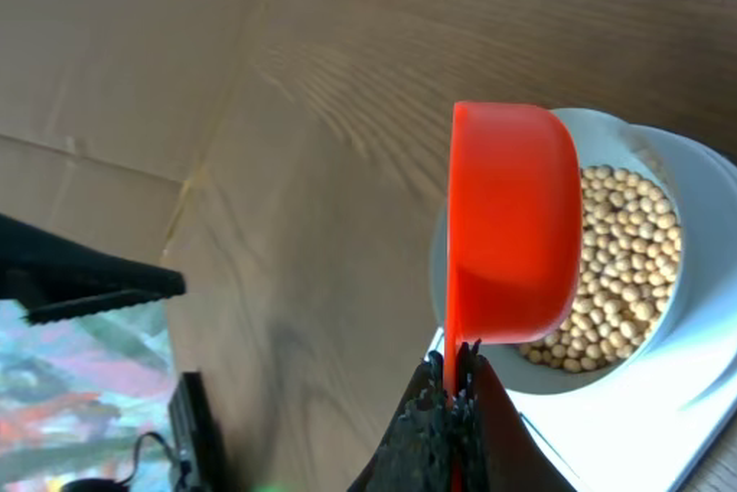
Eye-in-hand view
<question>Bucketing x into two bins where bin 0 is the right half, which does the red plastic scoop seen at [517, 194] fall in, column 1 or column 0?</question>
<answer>column 0</answer>
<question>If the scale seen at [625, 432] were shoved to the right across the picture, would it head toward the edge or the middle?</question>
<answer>the edge</answer>
